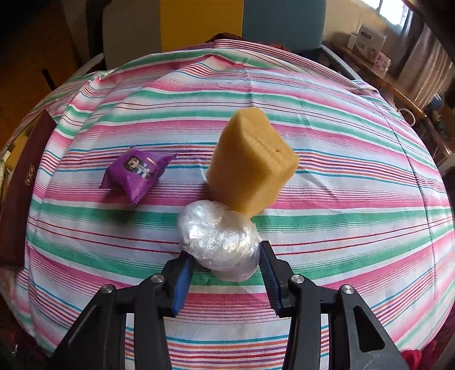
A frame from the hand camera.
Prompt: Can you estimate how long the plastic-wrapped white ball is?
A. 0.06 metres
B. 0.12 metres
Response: A

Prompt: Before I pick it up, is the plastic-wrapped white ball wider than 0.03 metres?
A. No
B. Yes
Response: B

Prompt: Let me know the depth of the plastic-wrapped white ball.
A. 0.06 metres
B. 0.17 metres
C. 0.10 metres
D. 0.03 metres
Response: C

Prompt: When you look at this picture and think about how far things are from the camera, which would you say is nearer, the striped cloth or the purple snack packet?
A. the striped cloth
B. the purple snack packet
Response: B

